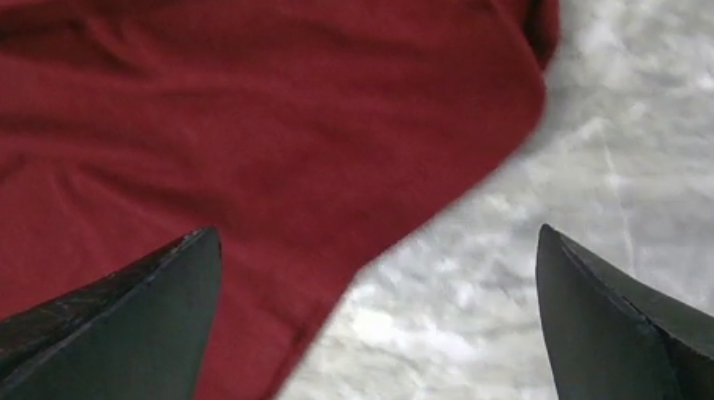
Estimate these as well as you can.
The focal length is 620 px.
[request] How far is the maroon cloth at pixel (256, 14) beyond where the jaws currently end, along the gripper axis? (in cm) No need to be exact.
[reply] 11 centimeters.
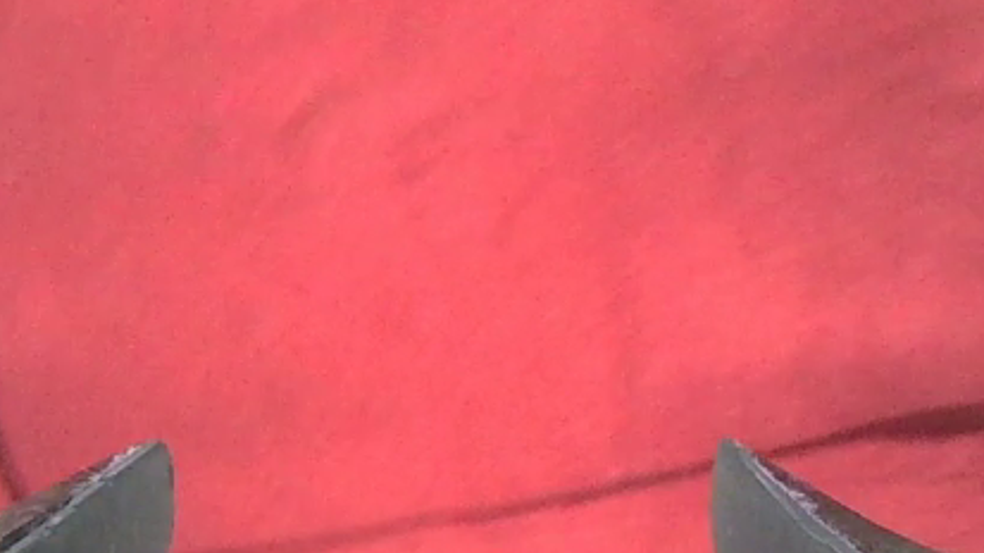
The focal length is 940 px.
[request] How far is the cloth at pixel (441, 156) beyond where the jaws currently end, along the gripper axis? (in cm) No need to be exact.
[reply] 16 centimeters.
